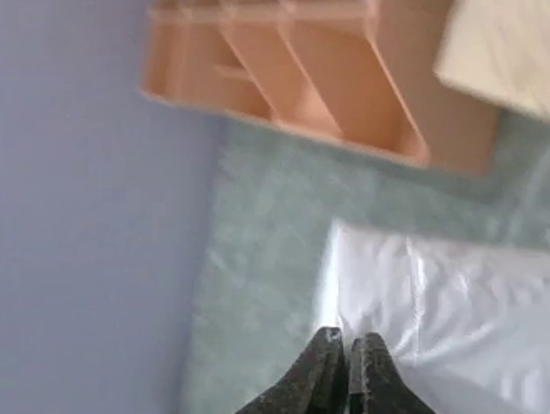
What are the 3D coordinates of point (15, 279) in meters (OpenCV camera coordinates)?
(-0.222, 0.065, 0.604)

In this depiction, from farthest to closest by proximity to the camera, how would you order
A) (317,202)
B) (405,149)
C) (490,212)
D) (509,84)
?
(317,202) > (405,149) > (490,212) > (509,84)

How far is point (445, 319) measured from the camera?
156 millimetres

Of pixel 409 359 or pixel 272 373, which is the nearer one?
pixel 409 359

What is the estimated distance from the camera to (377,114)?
0.39 m

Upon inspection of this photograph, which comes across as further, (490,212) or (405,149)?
(405,149)

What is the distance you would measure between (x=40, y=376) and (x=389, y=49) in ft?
1.60

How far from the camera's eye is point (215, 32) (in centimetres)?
50.1

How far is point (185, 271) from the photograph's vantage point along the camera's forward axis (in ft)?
2.18

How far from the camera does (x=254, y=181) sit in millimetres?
572

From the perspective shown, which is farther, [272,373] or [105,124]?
[105,124]

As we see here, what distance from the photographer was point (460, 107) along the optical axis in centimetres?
31.5

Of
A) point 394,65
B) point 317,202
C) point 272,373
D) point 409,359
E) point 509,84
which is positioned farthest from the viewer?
point 272,373

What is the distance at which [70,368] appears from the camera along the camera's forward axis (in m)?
0.64

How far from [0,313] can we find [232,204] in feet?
0.72

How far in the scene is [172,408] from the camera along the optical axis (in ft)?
2.27

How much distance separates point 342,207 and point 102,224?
0.27m

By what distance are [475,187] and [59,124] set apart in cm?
38.7

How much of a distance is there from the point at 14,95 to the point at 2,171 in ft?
0.20

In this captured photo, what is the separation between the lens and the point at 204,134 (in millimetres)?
646

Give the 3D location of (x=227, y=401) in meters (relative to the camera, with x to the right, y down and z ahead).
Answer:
(-0.041, 0.171, 0.578)

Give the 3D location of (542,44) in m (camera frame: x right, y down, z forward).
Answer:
(0.076, -0.047, 0.182)

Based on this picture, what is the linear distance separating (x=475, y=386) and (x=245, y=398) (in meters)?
0.40
